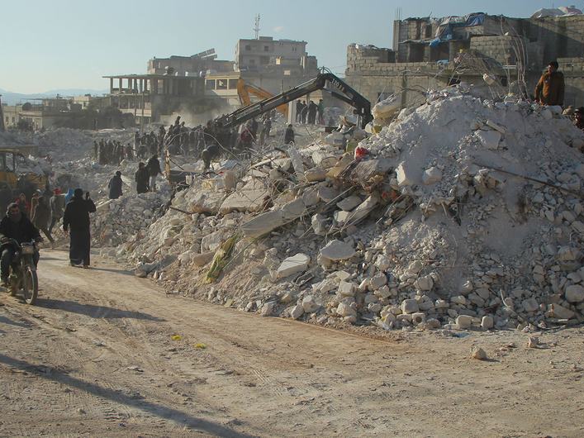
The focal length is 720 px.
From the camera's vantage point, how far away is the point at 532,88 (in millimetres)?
26031

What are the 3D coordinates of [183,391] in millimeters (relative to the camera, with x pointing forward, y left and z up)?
(5728, 874, -1390)

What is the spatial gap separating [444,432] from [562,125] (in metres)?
6.18

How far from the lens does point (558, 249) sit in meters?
8.24

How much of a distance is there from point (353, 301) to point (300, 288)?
87 cm

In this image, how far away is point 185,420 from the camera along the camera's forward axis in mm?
5101

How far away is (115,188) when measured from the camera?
1643 centimetres

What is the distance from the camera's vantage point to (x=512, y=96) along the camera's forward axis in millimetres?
10451

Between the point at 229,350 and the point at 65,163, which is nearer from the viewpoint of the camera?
the point at 229,350

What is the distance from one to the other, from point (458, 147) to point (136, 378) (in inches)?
203

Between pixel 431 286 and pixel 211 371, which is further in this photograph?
pixel 431 286

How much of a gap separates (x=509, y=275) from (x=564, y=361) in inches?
67.0

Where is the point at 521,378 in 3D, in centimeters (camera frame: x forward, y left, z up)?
(613, -192, -134)

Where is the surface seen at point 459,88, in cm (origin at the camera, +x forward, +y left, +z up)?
(1003, -230, 179)

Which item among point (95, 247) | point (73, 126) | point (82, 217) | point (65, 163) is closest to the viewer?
point (82, 217)

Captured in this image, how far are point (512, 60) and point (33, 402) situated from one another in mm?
23948

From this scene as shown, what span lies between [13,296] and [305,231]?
3.92 meters

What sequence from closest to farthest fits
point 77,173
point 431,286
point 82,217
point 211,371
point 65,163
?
point 211,371, point 431,286, point 82,217, point 77,173, point 65,163

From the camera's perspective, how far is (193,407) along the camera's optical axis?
17.6 feet

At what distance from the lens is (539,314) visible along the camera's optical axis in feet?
25.6

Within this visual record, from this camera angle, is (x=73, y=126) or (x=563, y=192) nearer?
(x=563, y=192)

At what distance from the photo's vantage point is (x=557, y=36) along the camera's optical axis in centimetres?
2961

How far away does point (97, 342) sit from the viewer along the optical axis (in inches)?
275
